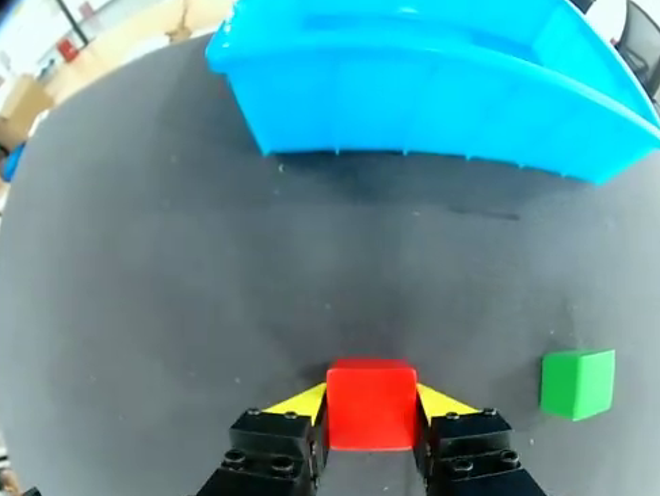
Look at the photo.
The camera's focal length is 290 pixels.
- What is the depth value of the smooth red cube at (x=372, y=407)?
- ~0.085 meters.
- What is the depth value of pixel (x=167, y=365)?
- ~0.116 meters.
- What is the depth value of pixel (x=437, y=240)?
- ~0.125 meters.
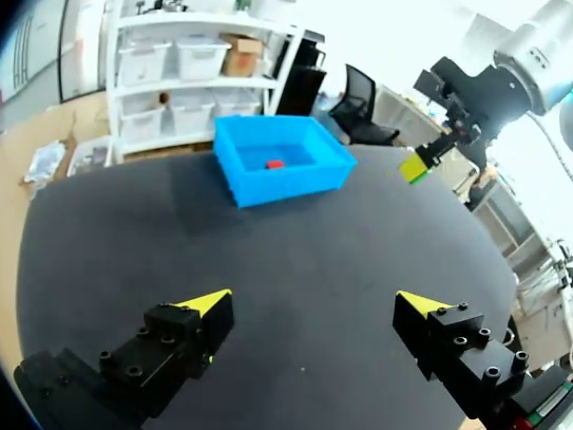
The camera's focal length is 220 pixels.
- What is the depth value of the green cube at (x=416, y=166)?
- ~0.198 meters.
- What is the depth value of pixel (x=431, y=197)?
- ~0.567 meters.
- What is the depth value of pixel (x=144, y=238)?
- ~0.260 meters.
